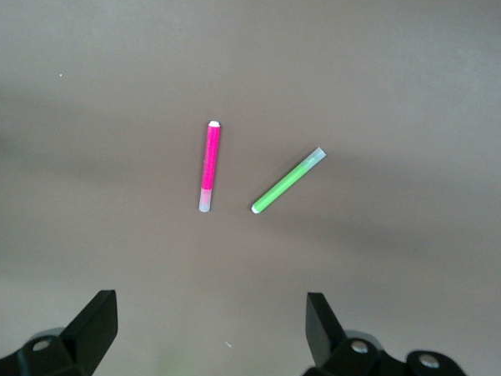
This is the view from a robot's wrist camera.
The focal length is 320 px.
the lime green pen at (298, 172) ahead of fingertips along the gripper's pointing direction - 29.6 centimeters
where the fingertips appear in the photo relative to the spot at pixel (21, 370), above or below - above
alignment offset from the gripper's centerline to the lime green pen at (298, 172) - 10.0 centimeters to the right; 4.0 centimeters up
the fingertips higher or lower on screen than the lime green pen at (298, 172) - lower
